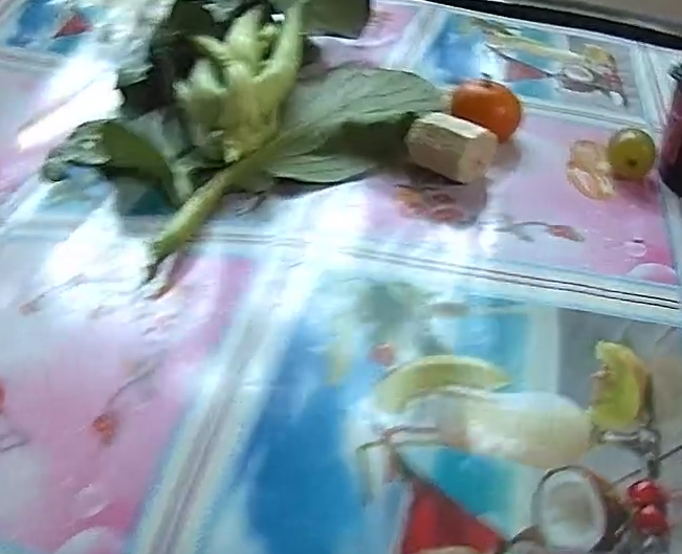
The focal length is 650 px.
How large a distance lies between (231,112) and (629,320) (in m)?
0.18

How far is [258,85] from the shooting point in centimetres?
27.2

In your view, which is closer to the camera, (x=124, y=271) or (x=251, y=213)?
(x=124, y=271)

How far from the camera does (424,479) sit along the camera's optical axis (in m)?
0.16

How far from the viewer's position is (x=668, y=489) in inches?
5.95

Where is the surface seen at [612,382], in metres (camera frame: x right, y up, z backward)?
(0.082, -0.030, -0.181)

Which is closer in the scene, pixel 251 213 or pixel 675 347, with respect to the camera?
pixel 675 347

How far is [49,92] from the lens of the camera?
36.2cm

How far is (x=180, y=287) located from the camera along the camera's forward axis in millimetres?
224

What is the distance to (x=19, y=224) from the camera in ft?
0.88

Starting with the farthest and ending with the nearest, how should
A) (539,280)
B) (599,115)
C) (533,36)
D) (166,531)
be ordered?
(533,36), (599,115), (539,280), (166,531)

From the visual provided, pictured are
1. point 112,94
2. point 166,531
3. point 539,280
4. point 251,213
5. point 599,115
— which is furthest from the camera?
point 112,94

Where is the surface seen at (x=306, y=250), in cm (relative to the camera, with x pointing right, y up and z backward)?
(-1.2, 1.0, -23.4)

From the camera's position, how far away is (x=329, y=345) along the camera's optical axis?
0.20 m

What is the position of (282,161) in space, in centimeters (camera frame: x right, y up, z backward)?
(-2.5, 5.0, -27.3)

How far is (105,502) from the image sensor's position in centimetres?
16.1

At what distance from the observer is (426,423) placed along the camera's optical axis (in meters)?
0.17

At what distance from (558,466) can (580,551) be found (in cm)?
2.6

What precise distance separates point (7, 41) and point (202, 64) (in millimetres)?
205

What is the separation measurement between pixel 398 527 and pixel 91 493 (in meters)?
0.09

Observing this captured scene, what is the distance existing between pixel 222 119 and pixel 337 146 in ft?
0.17

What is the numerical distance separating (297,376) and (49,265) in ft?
0.40

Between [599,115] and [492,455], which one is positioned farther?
[599,115]
